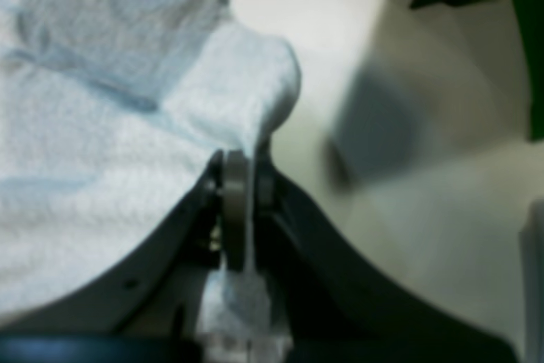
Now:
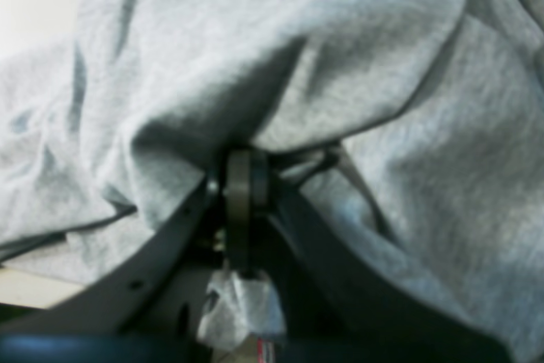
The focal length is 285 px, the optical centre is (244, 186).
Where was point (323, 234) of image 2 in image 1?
on the gripper
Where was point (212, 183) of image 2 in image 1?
on the gripper
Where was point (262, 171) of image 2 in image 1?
on the gripper
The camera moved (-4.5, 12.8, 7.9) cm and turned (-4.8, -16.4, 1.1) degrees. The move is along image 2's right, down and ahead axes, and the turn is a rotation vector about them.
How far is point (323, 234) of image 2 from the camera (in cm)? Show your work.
Match in image 1: it moves with the camera, so can't triangulate
Depth by eye ≈ 7.4 cm
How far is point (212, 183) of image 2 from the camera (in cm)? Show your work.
Match in image 1: it moves with the camera, so can't triangulate
Depth by eye ≈ 9.8 cm
